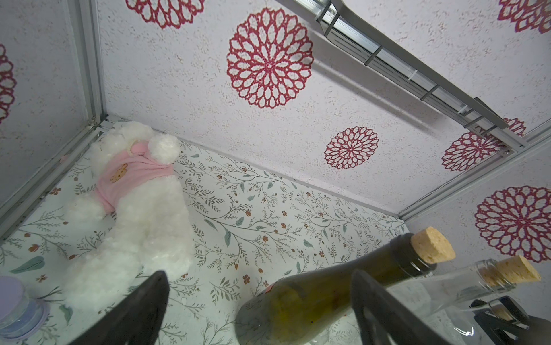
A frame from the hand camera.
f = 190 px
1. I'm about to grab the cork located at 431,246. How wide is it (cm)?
2cm
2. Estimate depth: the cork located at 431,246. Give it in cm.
13cm
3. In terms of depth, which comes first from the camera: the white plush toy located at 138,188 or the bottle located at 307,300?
The bottle
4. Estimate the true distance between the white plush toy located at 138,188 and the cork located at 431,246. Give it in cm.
37cm
